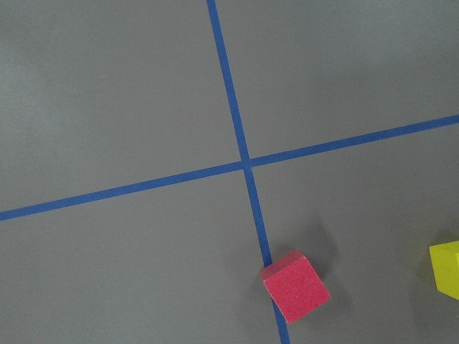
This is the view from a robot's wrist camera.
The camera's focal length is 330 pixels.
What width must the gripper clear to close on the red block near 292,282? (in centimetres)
around 5.1 centimetres
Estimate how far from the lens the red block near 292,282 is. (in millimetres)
around 342 millimetres
